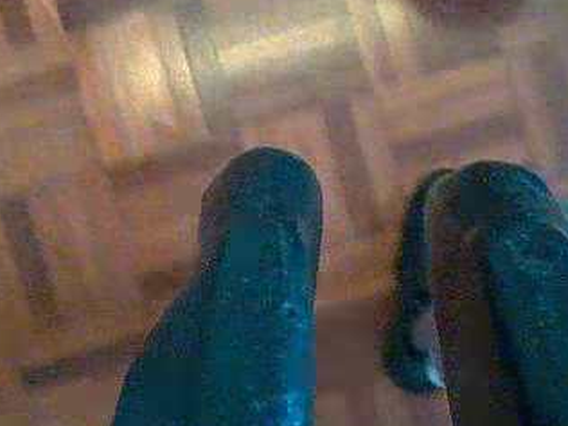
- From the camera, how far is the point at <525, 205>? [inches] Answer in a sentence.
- From the lens, the point at <525, 205> is about 3.0 inches away.
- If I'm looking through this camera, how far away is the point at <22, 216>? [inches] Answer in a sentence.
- The distance from the camera to the point at <22, 216> comes out to 25.2 inches.
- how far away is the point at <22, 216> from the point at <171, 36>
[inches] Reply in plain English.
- Straight-line distance, the point at <171, 36> to the point at <22, 216>: 8.0 inches.
